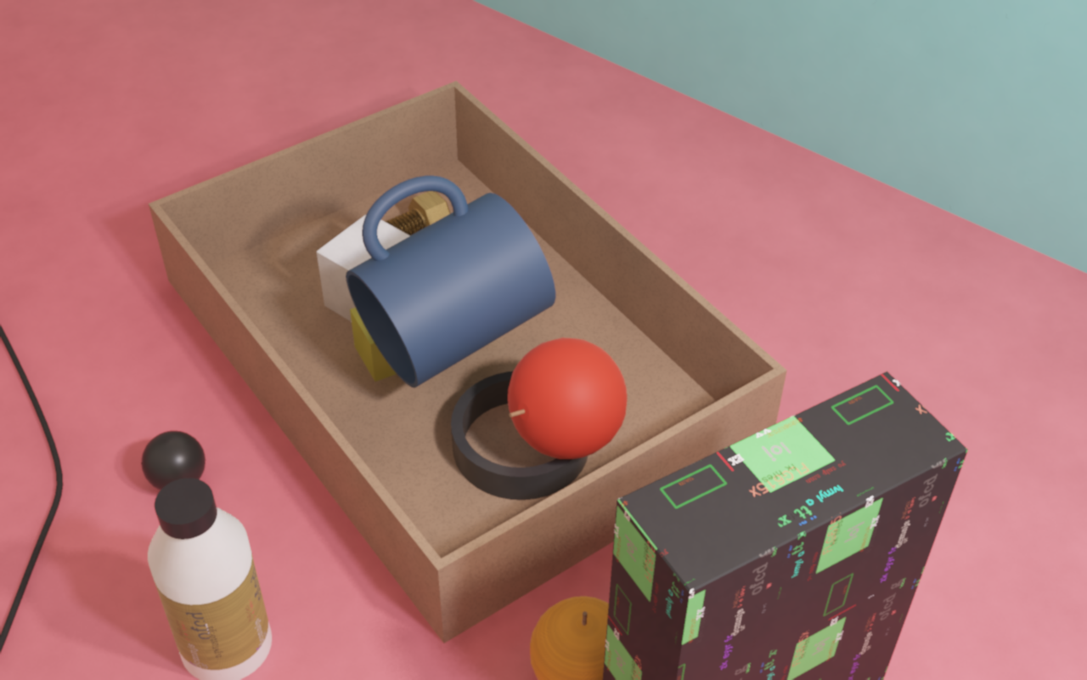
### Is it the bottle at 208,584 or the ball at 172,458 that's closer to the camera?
the bottle

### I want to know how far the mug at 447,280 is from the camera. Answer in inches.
33.0 inches

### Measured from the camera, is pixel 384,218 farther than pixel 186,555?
yes

